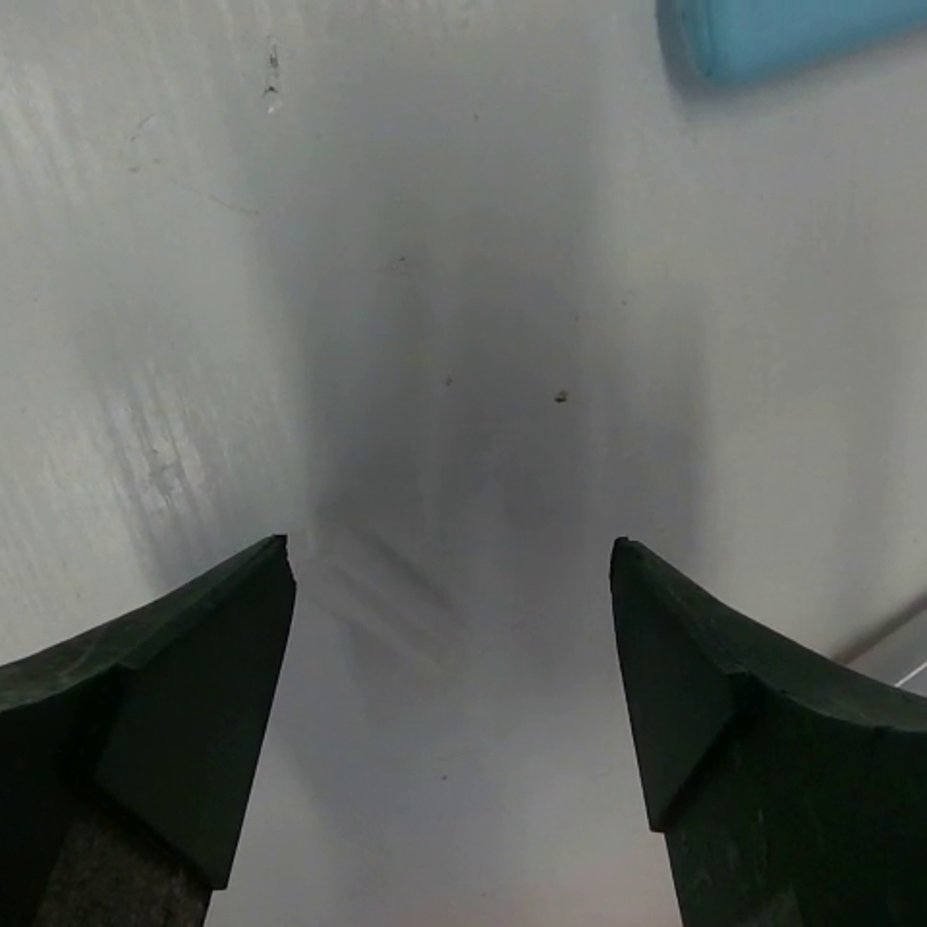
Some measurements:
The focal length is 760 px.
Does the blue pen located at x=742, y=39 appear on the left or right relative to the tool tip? right
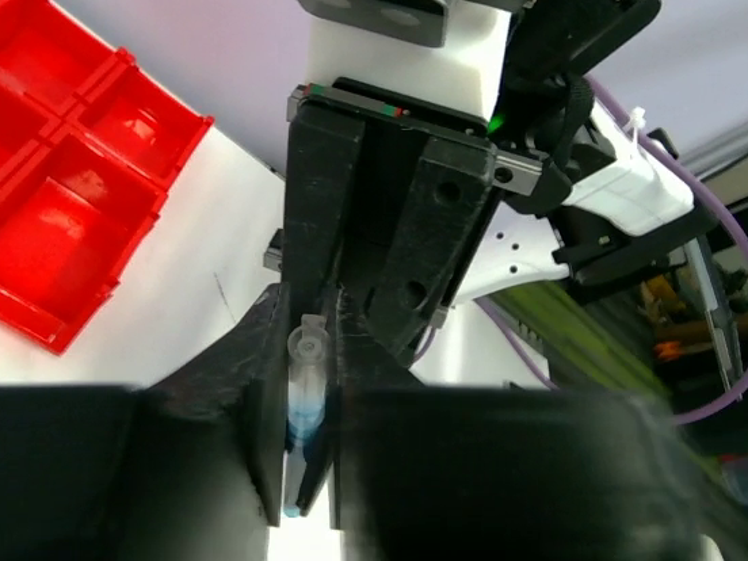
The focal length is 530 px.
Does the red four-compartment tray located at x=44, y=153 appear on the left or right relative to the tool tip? left
